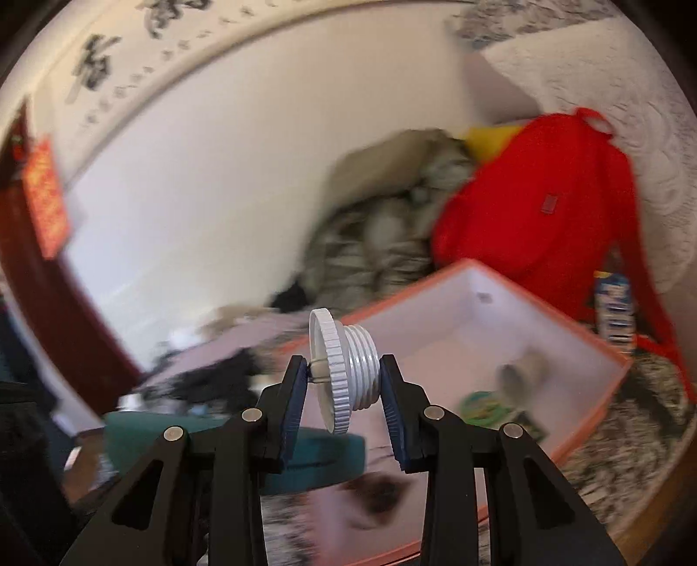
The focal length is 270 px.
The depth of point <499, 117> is 61.3 cm.
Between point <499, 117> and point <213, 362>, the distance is 115.9 cm.
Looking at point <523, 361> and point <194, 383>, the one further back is point <194, 383>.
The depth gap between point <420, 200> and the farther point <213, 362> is 16.4 cm.
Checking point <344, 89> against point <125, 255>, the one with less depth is point <344, 89>.
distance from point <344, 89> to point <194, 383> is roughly 91.4 cm
